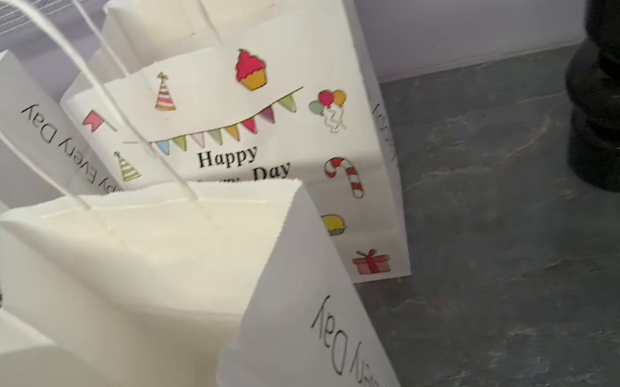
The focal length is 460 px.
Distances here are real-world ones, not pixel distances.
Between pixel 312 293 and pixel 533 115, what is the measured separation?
0.414 metres

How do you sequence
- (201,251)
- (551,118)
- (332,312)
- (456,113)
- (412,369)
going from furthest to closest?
(456,113), (551,118), (412,369), (201,251), (332,312)

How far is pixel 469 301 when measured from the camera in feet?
1.393

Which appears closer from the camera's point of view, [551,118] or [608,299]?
[608,299]

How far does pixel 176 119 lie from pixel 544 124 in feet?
1.256

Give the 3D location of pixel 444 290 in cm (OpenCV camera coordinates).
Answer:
(11.6, 8.3, 43.8)

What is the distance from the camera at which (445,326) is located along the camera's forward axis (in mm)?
417

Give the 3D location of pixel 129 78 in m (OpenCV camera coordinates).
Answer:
(-0.120, -0.070, 0.291)

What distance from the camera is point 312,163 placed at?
32.9 centimetres

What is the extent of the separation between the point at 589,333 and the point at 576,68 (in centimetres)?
19.2

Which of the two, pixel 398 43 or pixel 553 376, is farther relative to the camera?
pixel 398 43

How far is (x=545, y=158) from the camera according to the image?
49.5cm

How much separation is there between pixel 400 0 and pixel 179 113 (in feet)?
1.155

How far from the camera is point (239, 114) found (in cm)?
30.1

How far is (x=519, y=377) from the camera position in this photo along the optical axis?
378mm

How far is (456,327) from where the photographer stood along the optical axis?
1.358 feet

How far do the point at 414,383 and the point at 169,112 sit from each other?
11.14 inches

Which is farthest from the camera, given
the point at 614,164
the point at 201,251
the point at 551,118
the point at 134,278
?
the point at 551,118

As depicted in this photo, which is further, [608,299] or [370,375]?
[608,299]

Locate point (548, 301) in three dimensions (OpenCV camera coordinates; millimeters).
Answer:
(186, 84, 409)

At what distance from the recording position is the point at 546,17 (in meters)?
0.559

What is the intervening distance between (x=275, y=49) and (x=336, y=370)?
16.9 centimetres

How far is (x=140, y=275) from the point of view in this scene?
0.915 feet
